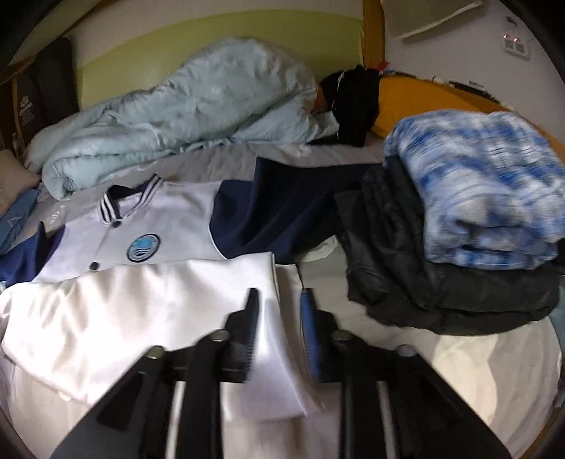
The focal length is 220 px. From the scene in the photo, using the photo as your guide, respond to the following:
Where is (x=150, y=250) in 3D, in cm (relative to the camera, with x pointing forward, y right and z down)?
(27.4, -18.8, 1.7)

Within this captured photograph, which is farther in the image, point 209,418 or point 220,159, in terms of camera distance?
point 220,159

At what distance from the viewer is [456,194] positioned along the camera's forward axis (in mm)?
97

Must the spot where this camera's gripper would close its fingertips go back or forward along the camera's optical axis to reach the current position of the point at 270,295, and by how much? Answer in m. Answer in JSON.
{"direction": "forward", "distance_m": 0.027}

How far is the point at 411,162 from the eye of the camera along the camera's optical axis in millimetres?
148

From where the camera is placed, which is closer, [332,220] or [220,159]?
[332,220]

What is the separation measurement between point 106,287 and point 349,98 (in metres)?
0.822

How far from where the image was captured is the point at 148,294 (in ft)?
0.620

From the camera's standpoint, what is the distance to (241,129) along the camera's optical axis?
0.553 meters

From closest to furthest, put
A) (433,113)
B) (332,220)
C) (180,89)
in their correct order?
(433,113) → (332,220) → (180,89)

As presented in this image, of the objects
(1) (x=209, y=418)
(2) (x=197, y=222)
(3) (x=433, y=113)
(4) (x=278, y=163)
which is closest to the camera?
(1) (x=209, y=418)

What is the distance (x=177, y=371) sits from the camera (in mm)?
61

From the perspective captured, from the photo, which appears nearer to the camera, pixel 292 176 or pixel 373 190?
pixel 373 190

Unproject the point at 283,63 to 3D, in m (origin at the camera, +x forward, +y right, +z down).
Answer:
(0.465, 0.009, -0.498)

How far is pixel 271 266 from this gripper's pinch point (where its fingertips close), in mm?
48

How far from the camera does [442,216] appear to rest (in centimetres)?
10.6

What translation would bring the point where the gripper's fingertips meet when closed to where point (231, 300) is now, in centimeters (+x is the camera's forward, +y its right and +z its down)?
(4.7, -4.3, 1.6)

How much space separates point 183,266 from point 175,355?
15.5cm

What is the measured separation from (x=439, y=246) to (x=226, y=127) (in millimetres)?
571

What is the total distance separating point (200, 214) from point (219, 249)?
102mm

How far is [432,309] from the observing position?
132 mm

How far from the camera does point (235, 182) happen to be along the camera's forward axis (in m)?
0.383

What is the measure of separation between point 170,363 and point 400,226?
0.178m

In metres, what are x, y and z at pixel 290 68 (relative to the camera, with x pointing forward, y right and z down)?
(0.481, 0.029, -0.488)

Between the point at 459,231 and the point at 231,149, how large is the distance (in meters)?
0.569

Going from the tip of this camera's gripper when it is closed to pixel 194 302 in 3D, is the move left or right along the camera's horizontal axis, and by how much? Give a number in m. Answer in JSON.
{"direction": "left", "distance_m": 0.077}

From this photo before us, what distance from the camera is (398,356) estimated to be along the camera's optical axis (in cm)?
6.1
